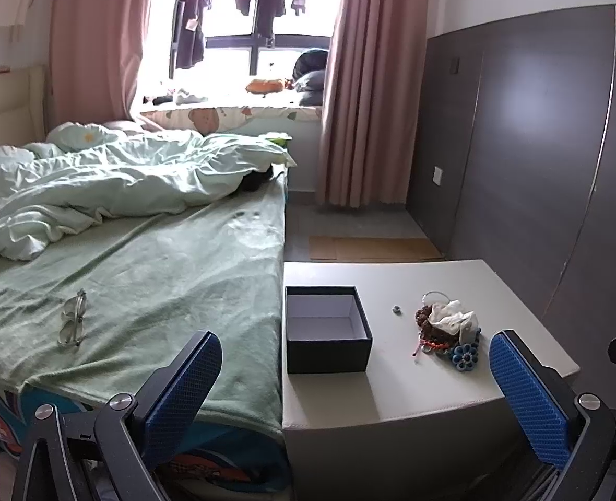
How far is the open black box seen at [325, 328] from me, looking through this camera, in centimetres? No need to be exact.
47 cm from the camera.
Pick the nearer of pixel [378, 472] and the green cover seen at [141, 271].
I'd say pixel [378, 472].
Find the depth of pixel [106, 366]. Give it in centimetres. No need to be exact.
Its depth is about 37 cm.
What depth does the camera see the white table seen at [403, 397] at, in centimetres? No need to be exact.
Looks like 35 cm.
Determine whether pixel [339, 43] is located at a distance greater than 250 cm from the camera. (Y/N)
N
